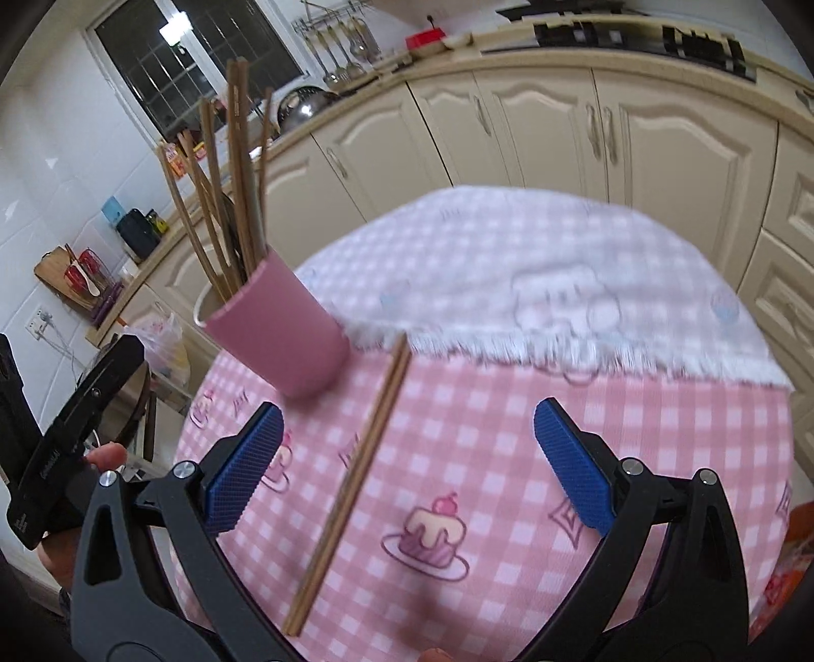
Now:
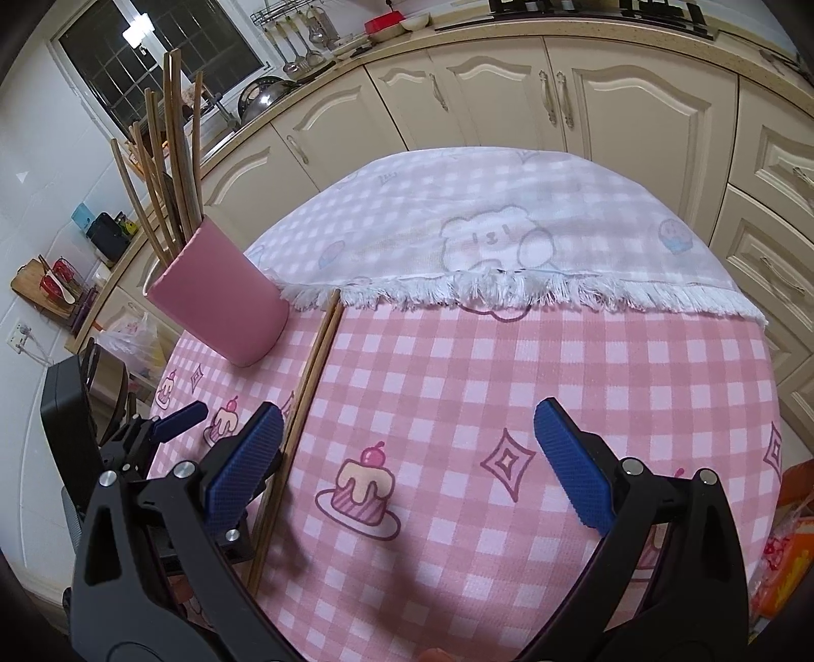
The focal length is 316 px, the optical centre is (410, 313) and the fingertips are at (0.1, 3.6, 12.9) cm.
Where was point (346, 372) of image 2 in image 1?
[415, 420]
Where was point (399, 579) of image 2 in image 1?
[462, 615]
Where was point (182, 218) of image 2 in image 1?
[243, 246]
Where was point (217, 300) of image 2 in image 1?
[280, 335]
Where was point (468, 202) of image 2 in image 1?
[536, 254]
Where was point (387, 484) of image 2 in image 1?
[458, 531]
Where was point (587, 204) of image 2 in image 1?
[649, 268]
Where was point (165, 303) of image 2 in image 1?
[223, 335]
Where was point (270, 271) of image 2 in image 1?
[328, 303]
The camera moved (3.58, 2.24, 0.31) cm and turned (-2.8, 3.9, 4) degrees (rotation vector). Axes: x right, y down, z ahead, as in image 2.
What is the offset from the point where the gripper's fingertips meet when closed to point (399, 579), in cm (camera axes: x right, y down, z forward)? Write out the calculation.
Same point in image 1: (462, 615)
Lens distortion: too large to triangulate
Estimated depth ~ 11.1 cm
Right of the camera ~ -0.5 cm
Down from the camera ~ 12.8 cm
From the fingertips = (right, down, depth) - fingertips = (-0.5, 12.8, 11.1) - (0.1, 3.6, 12.9) = (-0.6, 9.2, -1.8) cm
Would the fingertips close on that exact spot? no
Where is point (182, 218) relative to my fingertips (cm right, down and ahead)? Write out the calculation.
Same point in image 1: (243, 246)
Lens distortion: too large to triangulate
Estimated depth ~ 16.9 cm
Right of the camera ~ -15.8 cm
Down from the camera ~ -6.6 cm
From the fingertips = (right, down, depth) - fingertips = (-15.8, -6.6, 16.9) - (0.1, 3.6, 12.9) = (-15.9, -10.2, 4.0) cm
Would the fingertips close on that exact spot? no
